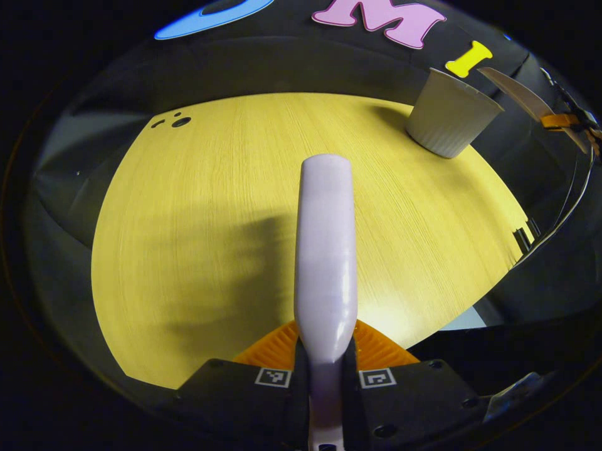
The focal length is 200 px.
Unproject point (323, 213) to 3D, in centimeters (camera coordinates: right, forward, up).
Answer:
(1.4, 12.5, 0.9)

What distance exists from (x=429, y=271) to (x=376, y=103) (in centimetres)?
61.9

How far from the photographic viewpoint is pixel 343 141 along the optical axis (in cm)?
37.0

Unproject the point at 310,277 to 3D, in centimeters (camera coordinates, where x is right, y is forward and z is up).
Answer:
(0.5, 11.0, -3.3)

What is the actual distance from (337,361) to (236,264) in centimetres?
17.3

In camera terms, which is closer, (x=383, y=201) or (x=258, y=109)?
(x=383, y=201)

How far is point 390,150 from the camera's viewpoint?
37.7 cm

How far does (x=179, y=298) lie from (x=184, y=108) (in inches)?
22.82

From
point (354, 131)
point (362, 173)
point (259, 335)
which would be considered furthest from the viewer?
point (354, 131)

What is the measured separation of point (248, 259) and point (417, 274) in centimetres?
22.9

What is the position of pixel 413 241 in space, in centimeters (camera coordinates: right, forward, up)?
(16.8, 26.6, -2.7)

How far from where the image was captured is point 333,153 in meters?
0.348

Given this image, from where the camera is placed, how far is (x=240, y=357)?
0.276ft

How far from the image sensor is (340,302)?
0.336 feet

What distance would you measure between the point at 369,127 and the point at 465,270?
0.418m

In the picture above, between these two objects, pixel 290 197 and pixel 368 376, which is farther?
pixel 290 197

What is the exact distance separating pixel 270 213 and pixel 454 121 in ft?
1.505

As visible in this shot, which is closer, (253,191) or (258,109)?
(253,191)

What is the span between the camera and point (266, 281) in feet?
0.727

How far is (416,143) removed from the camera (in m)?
0.411

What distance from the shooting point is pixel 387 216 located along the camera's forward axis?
28.4 centimetres

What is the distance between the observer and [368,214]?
0.926 feet

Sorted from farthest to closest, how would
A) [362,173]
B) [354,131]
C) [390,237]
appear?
[354,131]
[362,173]
[390,237]
